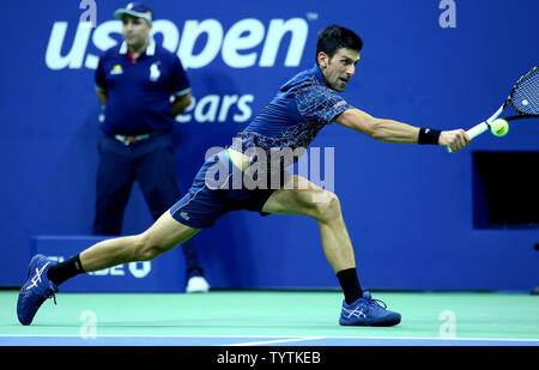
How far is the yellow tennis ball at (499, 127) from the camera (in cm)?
957.0
